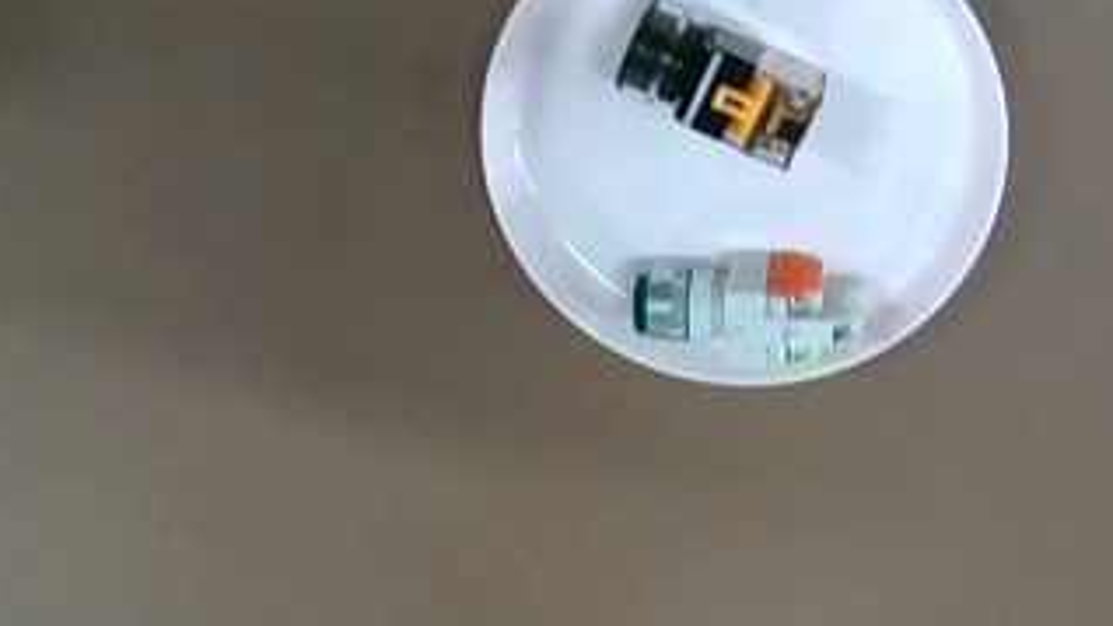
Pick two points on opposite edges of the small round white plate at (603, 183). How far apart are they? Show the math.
Actual size ~ 18.3 cm
Edges: (481, 134), (1006, 134)
Size in the image = 1006 - 481 = 525 px
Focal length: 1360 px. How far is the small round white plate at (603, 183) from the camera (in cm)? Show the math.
Depth = focal length * actual size / size in the image = 1360 * 18.3 / 525 = 47.4 cm
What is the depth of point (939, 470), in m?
0.534
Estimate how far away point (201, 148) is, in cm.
51.8
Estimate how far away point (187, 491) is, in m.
0.588
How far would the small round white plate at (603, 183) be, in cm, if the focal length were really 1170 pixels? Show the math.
Depth = focal length * actual size / size in the image = 1170 * 18.3 / 525 = 40.8 cm
